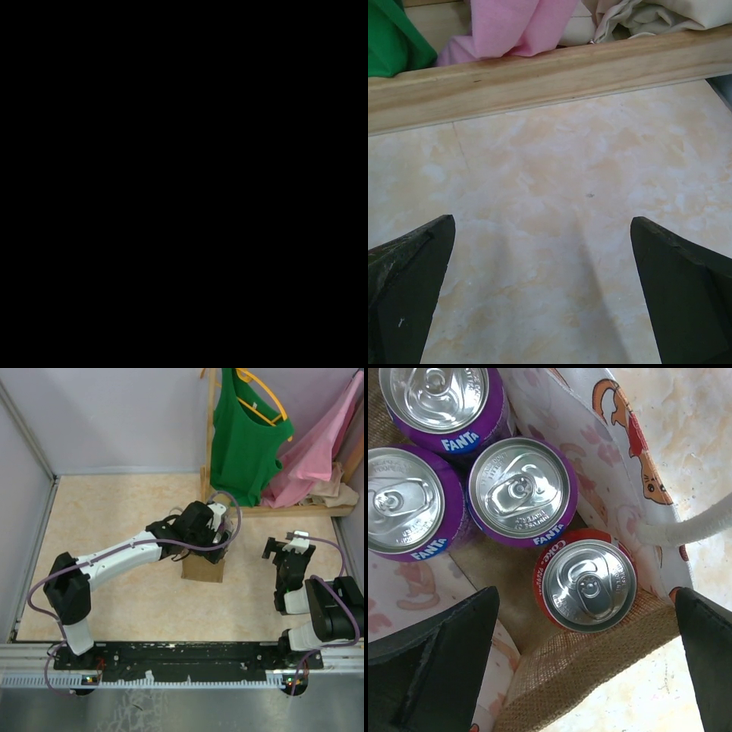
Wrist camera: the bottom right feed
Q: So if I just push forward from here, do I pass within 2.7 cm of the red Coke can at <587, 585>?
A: Yes
